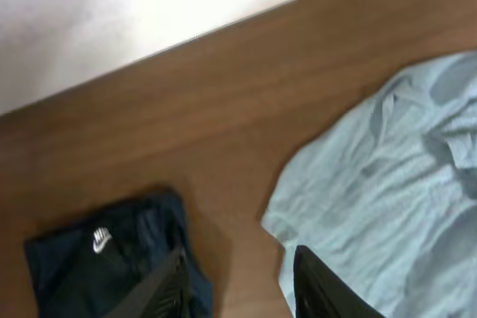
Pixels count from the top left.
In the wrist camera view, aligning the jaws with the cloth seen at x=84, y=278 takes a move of 21 centimetres left and 23 centimetres down.
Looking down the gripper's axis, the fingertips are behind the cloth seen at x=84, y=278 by 19 centimetres.
